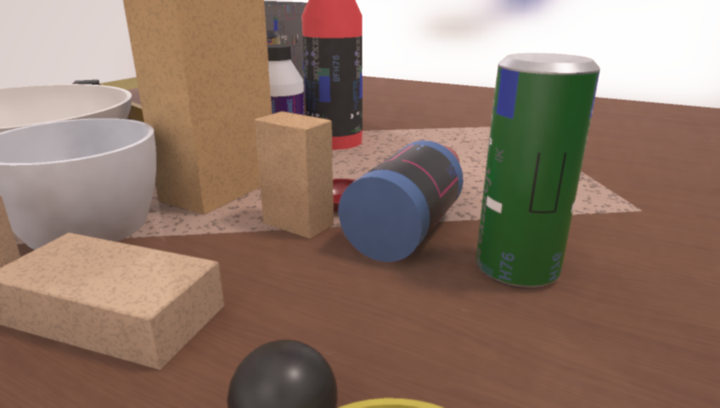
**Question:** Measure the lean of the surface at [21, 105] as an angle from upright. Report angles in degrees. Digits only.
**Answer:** 31

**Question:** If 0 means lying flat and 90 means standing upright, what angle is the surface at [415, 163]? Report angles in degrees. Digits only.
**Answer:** 17

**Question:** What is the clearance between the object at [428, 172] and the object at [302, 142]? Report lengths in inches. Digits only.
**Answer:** 0.9

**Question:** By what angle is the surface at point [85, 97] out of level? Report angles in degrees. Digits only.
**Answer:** 67

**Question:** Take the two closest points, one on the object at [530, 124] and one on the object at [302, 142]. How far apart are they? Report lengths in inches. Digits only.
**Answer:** 4.4

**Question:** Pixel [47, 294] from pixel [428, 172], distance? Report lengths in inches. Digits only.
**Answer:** 9.0

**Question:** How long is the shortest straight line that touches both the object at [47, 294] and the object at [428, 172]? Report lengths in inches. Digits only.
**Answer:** 3.6

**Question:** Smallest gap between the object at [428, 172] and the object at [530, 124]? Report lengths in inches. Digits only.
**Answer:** 1.1

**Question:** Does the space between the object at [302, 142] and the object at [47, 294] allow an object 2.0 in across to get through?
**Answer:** Yes.

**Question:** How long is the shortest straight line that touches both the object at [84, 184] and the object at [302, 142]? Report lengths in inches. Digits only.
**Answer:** 3.0

